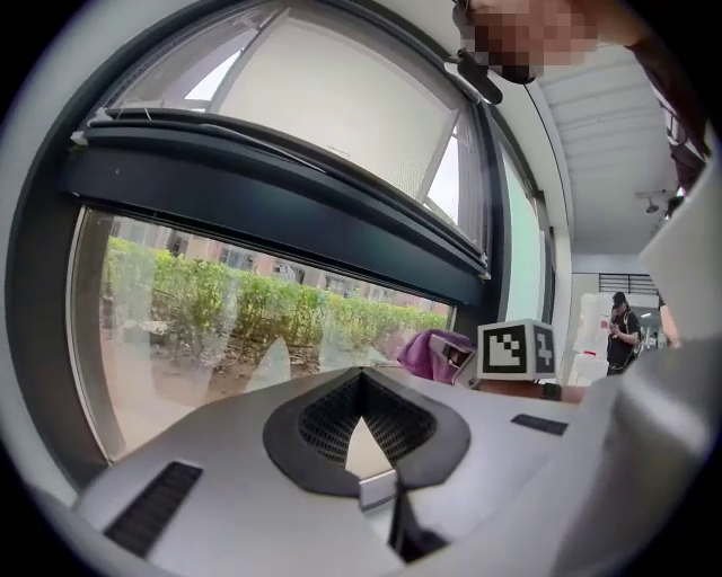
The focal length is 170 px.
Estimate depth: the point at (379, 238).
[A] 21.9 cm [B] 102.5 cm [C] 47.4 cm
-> [A] 21.9 cm
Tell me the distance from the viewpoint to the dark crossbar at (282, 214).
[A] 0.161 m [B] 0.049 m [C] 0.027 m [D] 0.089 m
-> [A] 0.161 m
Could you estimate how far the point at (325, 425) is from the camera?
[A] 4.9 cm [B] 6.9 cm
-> [B] 6.9 cm
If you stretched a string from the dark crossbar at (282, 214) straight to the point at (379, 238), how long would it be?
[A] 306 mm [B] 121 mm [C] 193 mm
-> [B] 121 mm
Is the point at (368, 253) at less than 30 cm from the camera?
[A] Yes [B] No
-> [A] Yes
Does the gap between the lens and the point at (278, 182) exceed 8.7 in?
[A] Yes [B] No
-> [B] No
